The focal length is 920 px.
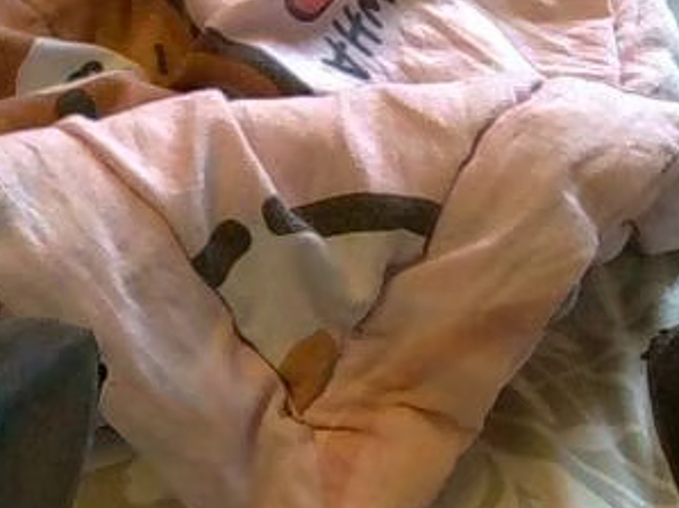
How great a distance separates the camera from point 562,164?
0.820 ft

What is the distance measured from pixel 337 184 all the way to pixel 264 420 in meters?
0.067

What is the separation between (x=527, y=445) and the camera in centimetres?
28.6

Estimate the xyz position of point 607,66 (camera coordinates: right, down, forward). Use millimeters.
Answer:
(119, -83, 415)

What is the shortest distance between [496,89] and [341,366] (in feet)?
0.299

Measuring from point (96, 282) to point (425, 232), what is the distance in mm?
88

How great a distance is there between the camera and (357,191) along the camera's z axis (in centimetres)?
24.8

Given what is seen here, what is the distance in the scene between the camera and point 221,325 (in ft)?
0.784

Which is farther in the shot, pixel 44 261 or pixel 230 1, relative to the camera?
pixel 230 1

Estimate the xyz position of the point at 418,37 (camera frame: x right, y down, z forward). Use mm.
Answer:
(34, -93, 405)

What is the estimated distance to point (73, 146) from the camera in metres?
0.233

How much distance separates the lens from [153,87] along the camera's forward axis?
1.133 feet

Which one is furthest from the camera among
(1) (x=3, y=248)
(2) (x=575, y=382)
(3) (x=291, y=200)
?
(2) (x=575, y=382)

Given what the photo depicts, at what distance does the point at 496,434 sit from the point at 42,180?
6.22 inches

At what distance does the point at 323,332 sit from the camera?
0.250 metres

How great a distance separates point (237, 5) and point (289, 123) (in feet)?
0.373

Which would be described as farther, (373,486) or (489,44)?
(489,44)

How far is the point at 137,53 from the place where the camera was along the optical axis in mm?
387

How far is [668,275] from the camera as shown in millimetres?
353

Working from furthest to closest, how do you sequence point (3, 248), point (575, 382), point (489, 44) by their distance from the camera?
point (489, 44), point (575, 382), point (3, 248)

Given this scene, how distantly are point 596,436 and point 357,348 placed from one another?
0.314ft

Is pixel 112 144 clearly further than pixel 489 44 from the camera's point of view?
No

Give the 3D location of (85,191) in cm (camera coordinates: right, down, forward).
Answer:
(-6.3, -1.5, 22.6)
